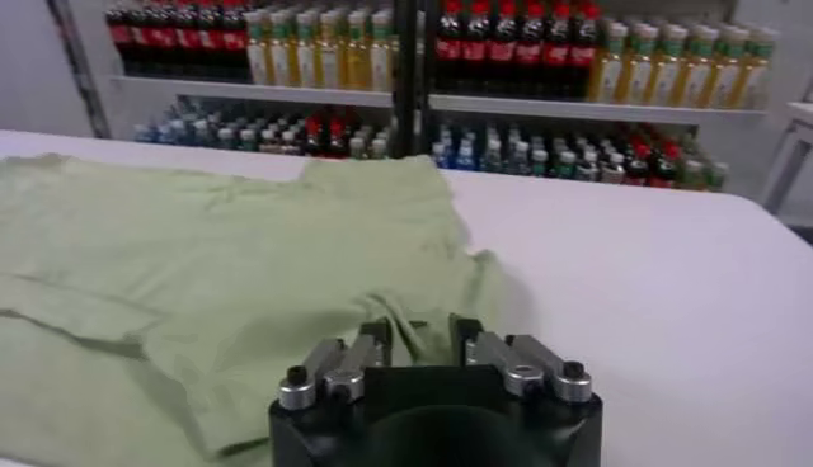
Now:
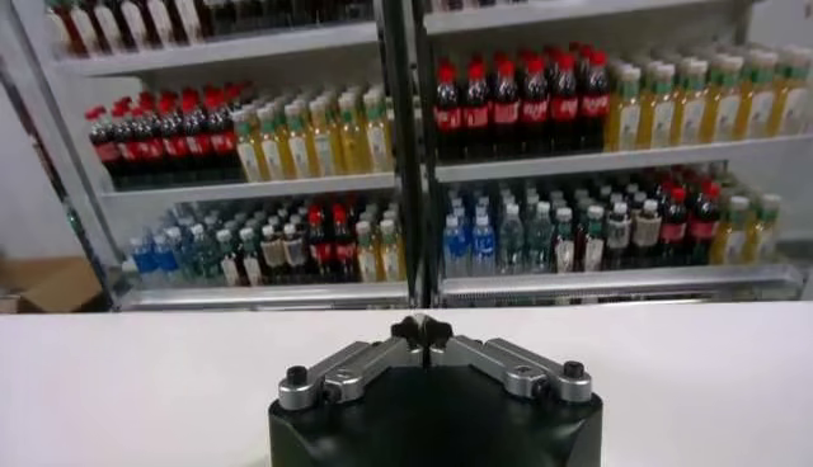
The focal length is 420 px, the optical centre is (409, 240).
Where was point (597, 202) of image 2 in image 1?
[571, 150]
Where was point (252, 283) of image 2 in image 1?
hidden
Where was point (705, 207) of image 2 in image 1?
[664, 166]
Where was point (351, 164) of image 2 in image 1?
[353, 80]
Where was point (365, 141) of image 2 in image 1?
[368, 60]
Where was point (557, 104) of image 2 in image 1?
[548, 49]
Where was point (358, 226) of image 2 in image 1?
[352, 141]
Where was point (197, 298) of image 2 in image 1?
hidden
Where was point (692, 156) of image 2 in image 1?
[661, 117]
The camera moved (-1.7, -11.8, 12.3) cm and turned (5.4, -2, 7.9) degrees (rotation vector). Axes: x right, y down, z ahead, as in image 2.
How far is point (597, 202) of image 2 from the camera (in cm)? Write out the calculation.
In image 1: (571, 150)
Lens distortion: small
With the camera's turn undone = (571, 150) rotated by (-5.4, 2, -7.9) degrees = (574, 167)
Parallax in y = 167 − 202 = -35 px
Pixels from centre = 167 − 240 = -73 px
Depth = (focal length × move down − pixels from centre × move ahead) ÷ parallax = (420 × (-11.8) − (-73) × 12.3) ÷ (-35) = (-4956 − (-897.9)) ÷ (-35) = -4058.1 ÷ (-35) = 115.9 cm
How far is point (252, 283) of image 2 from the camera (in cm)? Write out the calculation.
In image 1: hidden, so can't triangulate
Estimated depth ≈ 130.0 cm
